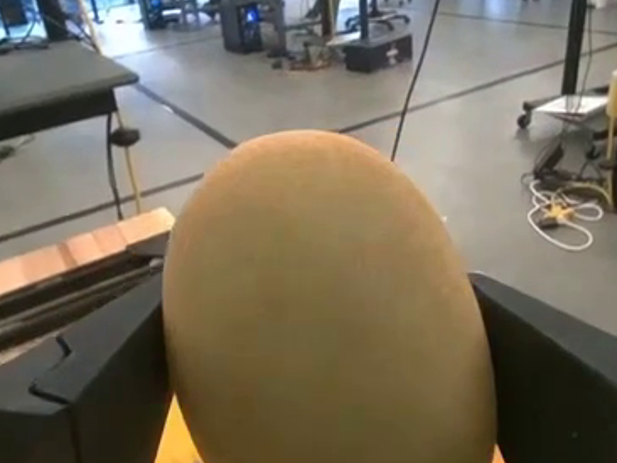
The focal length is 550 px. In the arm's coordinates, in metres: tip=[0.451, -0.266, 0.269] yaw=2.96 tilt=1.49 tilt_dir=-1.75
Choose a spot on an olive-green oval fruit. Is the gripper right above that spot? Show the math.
Olive-green oval fruit: at (329, 313)
Spot straight below the gripper: (332, 291)
Gap right in the picture ≈ -0.002 m
Gap up in the picture ≈ -0.026 m
Picture right, in the arm's axes = (cos(yaw), sin(yaw)) = (cos(2.96), sin(2.96)) = (-0.984, 0.181)
Picture up, in the arm's axes = (-sin(yaw), cos(yaw)) = (-0.181, -0.984)
Move = gap right × picture right + gap up × picture up = -0.002 × (-0.984, 0.181) + (-0.026) × (-0.181, -0.984) = (0.007, 0.025) m
Target = tip + move = (0.451, -0.266) + (0.007, 0.025) = (0.458, -0.241) m
Length of the move = √(0.007² + 0.025²) = 0.026 m
Lined up (within 0.02 m)? 0.026 ≥ 0.02, so no
